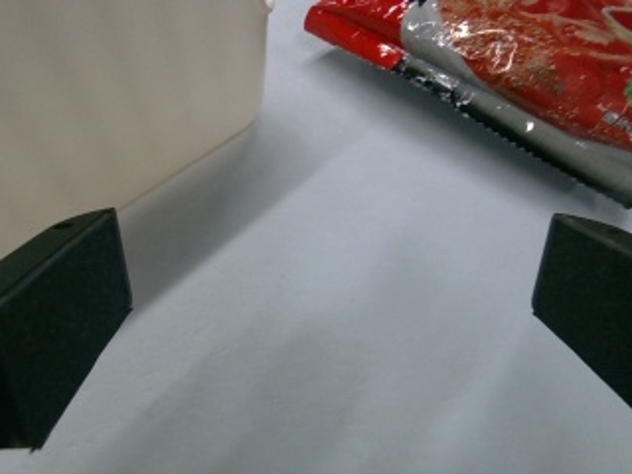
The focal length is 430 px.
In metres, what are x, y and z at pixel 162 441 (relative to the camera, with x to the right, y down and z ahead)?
(-0.043, 0.058, 0.119)

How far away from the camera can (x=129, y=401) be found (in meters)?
0.124

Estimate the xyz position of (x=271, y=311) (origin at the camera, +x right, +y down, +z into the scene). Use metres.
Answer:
(-0.015, 0.025, 0.142)

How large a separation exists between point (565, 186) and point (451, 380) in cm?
10.0

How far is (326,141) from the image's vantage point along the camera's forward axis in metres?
0.183

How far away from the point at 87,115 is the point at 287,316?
8.4cm

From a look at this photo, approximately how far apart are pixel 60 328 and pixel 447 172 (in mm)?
152

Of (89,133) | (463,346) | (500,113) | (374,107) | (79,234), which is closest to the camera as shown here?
(79,234)

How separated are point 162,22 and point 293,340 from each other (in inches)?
3.90

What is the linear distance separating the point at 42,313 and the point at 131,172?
88 mm

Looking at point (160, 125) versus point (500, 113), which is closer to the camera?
point (160, 125)

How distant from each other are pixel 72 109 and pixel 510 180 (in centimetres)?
15.9

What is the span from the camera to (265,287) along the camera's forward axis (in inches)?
5.74

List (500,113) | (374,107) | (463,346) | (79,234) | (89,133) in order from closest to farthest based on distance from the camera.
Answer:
(79,234), (89,133), (463,346), (500,113), (374,107)

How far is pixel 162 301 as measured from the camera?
141mm

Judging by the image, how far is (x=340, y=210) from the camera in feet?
0.540

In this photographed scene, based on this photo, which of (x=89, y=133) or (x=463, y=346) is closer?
(x=89, y=133)

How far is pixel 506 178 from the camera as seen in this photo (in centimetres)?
17.9

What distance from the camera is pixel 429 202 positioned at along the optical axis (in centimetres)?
16.9

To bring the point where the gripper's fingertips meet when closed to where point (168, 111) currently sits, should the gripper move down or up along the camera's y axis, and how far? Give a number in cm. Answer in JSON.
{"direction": "up", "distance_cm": 4.2}

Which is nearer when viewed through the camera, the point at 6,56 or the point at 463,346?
the point at 6,56

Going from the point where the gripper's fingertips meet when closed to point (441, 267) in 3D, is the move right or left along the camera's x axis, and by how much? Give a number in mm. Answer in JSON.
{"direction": "right", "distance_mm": 38}

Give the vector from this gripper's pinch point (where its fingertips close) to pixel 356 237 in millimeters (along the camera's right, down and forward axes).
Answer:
(9, -2, 47)

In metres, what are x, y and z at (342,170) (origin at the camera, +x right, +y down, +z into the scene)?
(0.011, -0.027, 0.175)

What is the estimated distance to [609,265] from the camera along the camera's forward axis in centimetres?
7.7

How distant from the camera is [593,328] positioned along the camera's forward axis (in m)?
0.081

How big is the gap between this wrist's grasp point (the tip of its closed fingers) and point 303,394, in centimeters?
4.9
